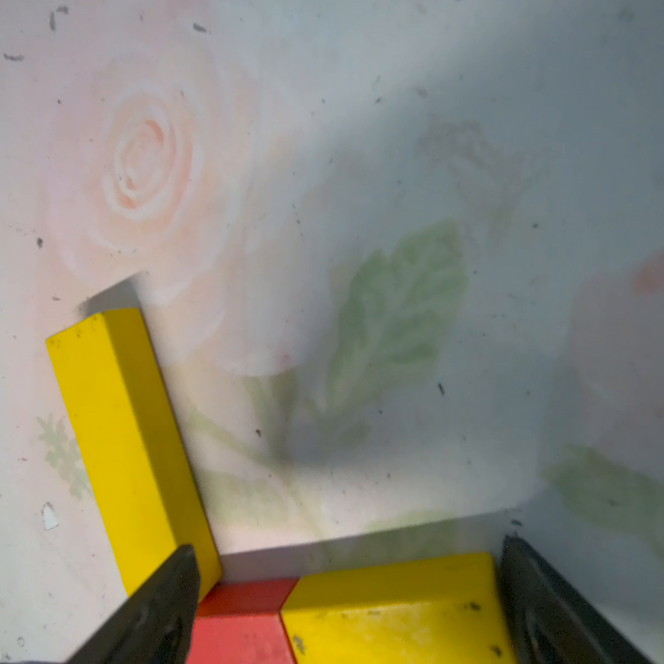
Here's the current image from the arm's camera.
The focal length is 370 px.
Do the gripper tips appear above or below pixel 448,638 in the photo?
The gripper tips appear above pixel 448,638 in the photo.
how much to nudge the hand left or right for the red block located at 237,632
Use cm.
3.0 cm left or so.
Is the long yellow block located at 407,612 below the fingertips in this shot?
Yep.
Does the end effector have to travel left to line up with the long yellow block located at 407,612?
Nope.
